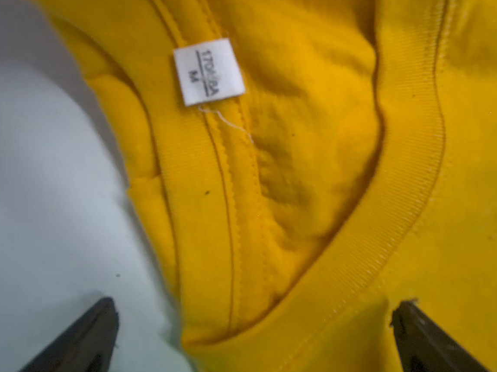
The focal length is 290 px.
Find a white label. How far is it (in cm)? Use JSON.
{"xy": [210, 71], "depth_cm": 8.3}
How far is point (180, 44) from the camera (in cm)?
8.4
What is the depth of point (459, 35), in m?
0.092
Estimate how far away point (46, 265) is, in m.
0.097
